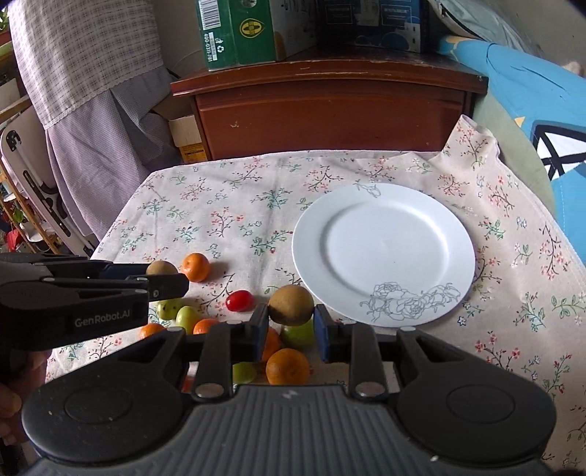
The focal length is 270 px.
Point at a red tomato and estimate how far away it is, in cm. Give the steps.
Position in the image: (240, 300)
Edge pixels: (225, 300), (253, 300)
Apparent size = 253 - 225 = 28 px
Real size ≈ 2.8 cm
Distance from the camera = focal length · real size / apparent size = 270 · 2.8 / 28 = 27.0 cm
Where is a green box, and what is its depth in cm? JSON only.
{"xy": [238, 33], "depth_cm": 29.2}
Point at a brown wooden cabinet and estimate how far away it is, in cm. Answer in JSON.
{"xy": [329, 109], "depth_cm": 37.7}
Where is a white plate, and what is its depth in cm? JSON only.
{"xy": [385, 252], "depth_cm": 28.5}
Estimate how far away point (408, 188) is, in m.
0.336
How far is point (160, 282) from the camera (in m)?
0.172
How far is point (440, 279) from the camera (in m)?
0.247
